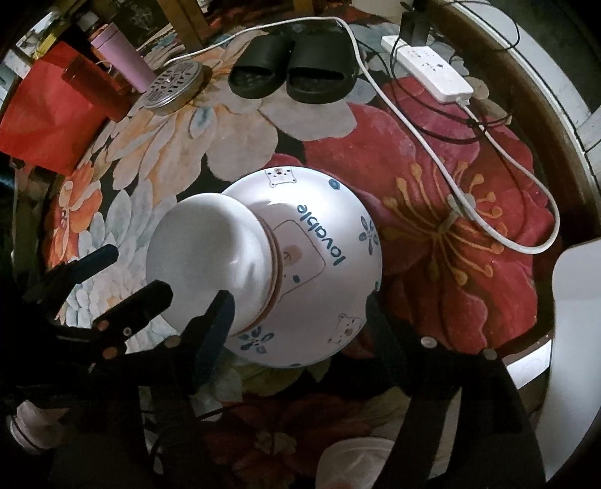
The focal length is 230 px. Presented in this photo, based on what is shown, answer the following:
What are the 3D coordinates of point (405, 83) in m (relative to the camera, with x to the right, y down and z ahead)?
(0.177, -0.254, 0.283)

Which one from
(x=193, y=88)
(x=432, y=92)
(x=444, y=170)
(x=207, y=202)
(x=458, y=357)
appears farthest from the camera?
(x=193, y=88)

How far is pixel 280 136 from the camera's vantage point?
0.292 m

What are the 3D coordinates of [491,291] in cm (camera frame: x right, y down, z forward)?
(24.1, 6.4, 20.4)

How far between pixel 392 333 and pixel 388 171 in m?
0.228

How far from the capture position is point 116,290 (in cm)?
29.0

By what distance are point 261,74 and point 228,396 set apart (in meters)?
0.468

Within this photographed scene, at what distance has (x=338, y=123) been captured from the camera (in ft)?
0.930

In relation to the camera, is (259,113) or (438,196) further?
(259,113)

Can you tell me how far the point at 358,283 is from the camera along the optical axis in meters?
0.197

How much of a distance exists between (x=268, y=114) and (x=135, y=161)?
0.263 m

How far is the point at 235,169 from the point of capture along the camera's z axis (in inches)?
11.49

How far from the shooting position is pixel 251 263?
14.5 cm

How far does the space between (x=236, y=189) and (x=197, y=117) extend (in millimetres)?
214

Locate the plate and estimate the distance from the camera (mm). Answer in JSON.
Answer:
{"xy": [331, 240], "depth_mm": 219}

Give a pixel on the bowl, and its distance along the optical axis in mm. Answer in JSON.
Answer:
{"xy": [206, 259], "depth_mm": 145}

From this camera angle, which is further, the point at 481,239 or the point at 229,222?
the point at 481,239

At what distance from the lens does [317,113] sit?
29.1 centimetres

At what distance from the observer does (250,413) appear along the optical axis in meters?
0.222
